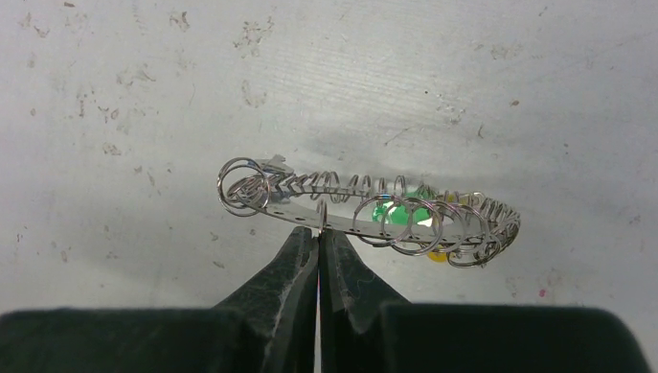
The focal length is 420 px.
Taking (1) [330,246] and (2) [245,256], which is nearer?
(1) [330,246]

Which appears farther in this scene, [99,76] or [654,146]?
[99,76]

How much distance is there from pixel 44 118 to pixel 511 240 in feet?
1.42

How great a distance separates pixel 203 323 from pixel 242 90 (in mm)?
318

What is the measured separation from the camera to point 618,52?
26.1cm

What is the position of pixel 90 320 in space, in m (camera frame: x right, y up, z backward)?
(-0.019, -0.011, -0.033)

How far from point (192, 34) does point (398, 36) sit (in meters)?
0.17

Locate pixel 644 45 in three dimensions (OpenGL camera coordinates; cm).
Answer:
(19.7, 8.8, -25.7)

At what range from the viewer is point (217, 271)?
0.36m

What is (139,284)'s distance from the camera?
385mm

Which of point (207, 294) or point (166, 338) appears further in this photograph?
point (207, 294)

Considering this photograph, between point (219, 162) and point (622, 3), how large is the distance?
0.30m

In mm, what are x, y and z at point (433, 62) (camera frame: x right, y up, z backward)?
(74, 87, -293)

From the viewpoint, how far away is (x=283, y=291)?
0.09 m

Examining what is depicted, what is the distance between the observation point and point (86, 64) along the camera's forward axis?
1.245ft

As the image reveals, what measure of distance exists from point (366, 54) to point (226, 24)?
0.393 ft

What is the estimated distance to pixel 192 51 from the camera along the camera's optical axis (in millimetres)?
347

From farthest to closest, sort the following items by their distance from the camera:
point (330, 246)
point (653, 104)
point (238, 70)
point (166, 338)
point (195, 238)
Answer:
point (195, 238) → point (238, 70) → point (653, 104) → point (330, 246) → point (166, 338)

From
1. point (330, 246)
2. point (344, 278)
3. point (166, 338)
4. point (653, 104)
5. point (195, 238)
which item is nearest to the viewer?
point (166, 338)

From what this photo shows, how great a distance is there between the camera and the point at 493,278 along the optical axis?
0.29 metres

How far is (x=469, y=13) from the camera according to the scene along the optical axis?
28.3 centimetres

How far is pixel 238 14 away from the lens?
332 millimetres
